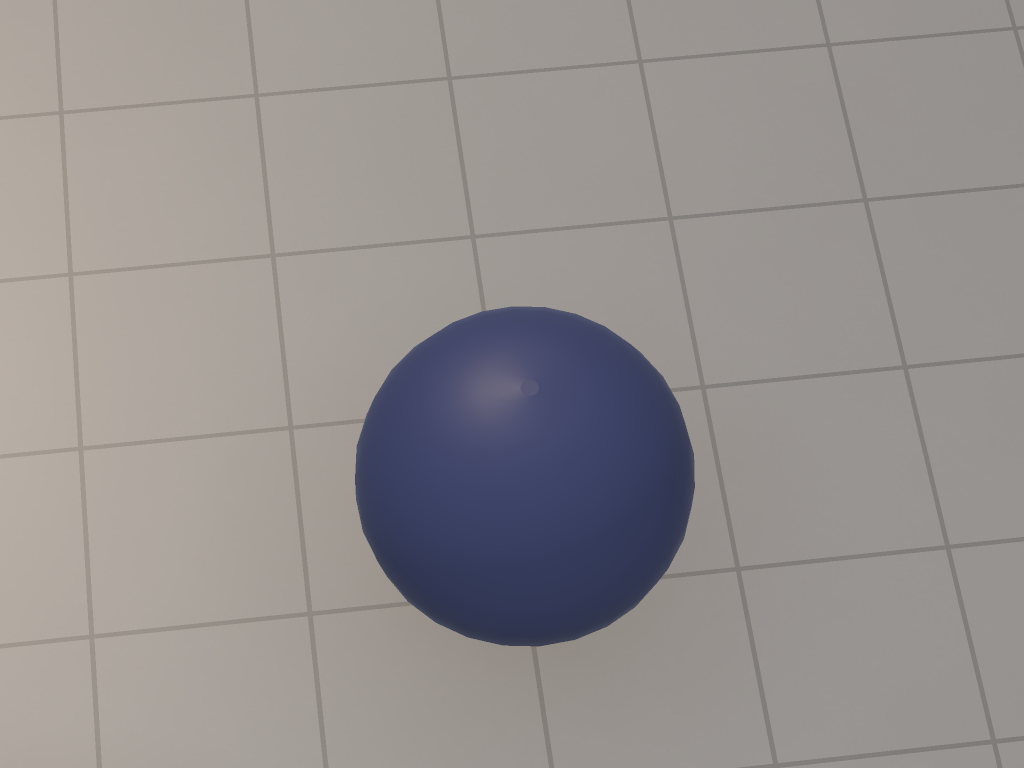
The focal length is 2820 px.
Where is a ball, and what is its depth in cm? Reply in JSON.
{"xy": [524, 476], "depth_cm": 44.3}
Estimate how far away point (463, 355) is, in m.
0.454
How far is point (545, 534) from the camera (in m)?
0.445
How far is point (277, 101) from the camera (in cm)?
54.7
